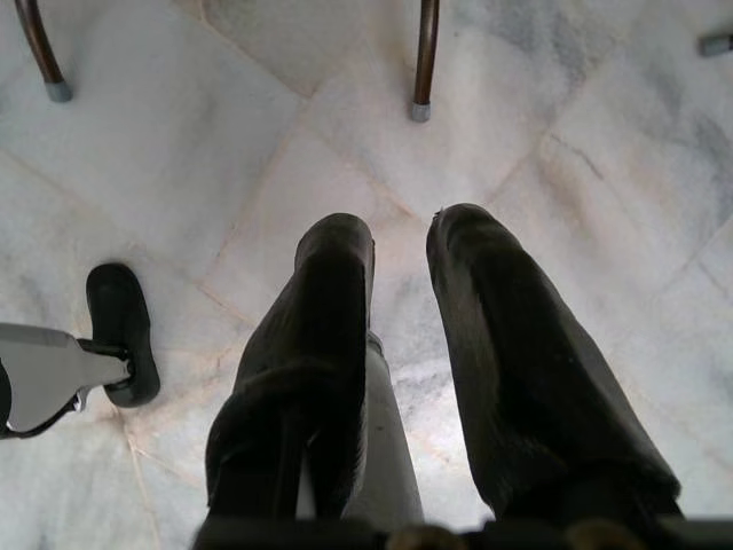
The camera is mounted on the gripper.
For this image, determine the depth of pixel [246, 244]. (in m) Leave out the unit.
0.628
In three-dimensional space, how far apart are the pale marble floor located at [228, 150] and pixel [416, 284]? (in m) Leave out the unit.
0.316
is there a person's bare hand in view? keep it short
no, no hand visible
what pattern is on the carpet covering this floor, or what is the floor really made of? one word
Marble
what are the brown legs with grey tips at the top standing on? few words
on the stone tiles
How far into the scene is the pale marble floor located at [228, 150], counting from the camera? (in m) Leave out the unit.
0.622
